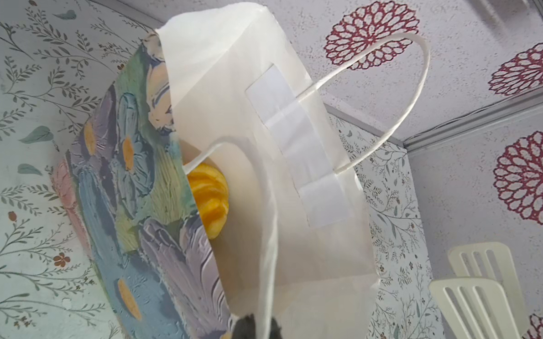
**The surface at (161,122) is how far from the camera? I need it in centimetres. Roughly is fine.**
Looks like 16 cm.

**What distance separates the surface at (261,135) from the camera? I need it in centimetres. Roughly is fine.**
Approximately 29 cm.

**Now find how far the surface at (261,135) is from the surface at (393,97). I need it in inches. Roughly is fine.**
I'd say 24 in.

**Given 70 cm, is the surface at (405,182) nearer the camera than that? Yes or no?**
No.

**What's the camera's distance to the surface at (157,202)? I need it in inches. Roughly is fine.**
I'd estimate 7 in.

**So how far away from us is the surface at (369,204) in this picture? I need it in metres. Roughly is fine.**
About 0.74 m.

